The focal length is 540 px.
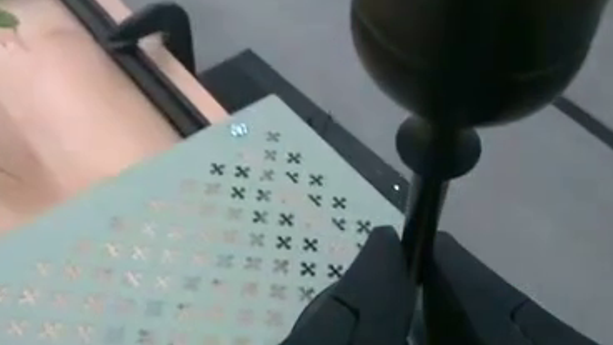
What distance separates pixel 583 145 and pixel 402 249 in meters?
1.76

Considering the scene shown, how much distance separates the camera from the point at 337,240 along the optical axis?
0.23 m

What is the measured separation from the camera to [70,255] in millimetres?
222

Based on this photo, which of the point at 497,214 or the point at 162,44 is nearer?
the point at 162,44

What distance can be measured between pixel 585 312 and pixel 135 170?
132.9 centimetres

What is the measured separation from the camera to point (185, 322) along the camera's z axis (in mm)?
208

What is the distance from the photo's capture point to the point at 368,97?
5.584 feet

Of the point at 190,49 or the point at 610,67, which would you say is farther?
the point at 610,67

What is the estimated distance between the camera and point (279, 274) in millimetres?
223

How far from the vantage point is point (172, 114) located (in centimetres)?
46.0

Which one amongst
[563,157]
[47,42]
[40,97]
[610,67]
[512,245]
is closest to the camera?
[40,97]

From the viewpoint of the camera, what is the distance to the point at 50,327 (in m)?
0.20

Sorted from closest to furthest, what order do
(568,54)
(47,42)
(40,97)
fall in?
1. (568,54)
2. (40,97)
3. (47,42)

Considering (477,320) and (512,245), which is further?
(512,245)

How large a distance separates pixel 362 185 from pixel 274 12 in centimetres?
178.2

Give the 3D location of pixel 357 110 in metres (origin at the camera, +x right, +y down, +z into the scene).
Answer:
(0.159, -0.189, 1.662)

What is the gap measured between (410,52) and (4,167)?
1.426 feet

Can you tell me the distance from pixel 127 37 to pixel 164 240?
316 mm

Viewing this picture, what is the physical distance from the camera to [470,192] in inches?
58.39

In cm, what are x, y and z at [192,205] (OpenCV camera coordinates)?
(-4.8, 1.4, 24.0)

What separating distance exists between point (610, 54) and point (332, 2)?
1066 millimetres

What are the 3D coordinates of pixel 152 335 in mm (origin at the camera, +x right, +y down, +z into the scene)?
(-55, 59, 204)

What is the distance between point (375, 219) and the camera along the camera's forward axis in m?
0.24
